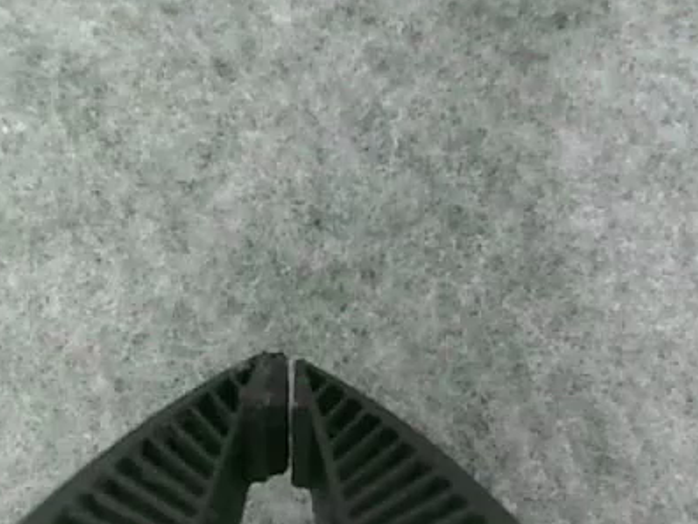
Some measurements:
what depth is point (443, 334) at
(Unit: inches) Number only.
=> 5.5
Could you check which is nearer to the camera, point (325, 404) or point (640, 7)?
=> point (325, 404)
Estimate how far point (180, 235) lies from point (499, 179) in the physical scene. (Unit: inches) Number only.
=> 2.3
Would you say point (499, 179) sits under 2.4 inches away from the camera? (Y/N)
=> N.
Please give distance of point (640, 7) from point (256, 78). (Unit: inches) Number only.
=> 2.8
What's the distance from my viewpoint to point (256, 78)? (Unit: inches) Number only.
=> 5.7
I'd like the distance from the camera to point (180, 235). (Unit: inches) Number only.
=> 5.6
